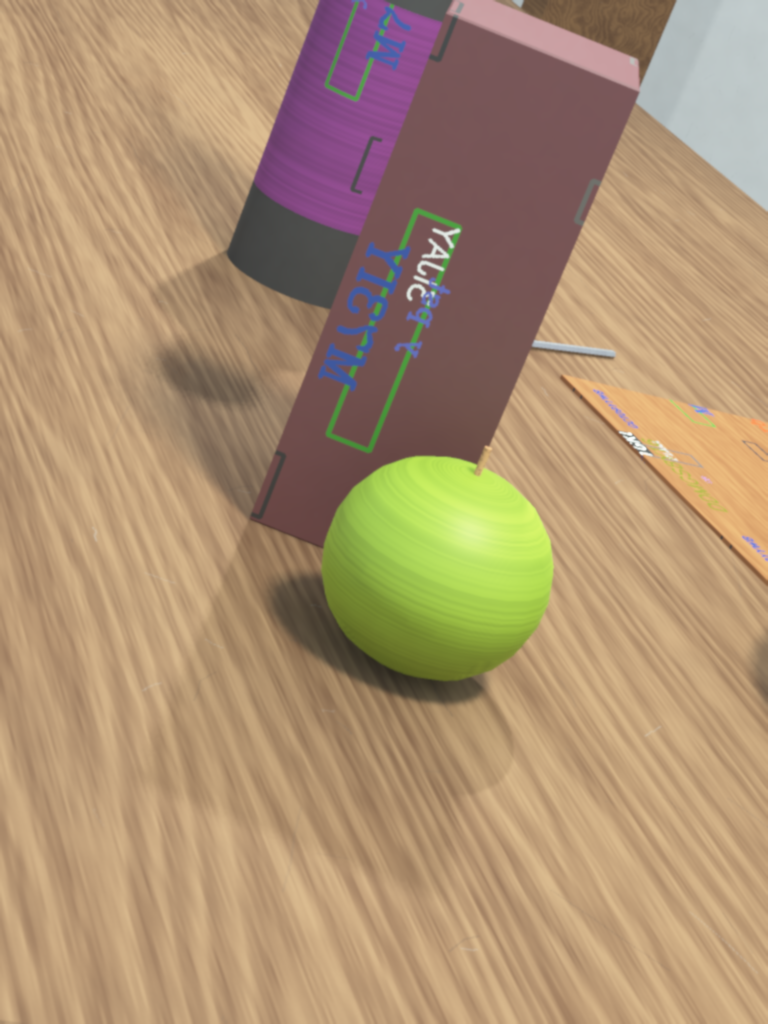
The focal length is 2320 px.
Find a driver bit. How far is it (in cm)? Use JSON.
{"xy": [573, 349], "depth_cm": 122.9}
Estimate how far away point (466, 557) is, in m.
0.745
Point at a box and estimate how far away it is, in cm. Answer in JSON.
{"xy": [453, 257], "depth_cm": 81.6}
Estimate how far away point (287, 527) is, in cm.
85.6
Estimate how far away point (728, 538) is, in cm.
104.0
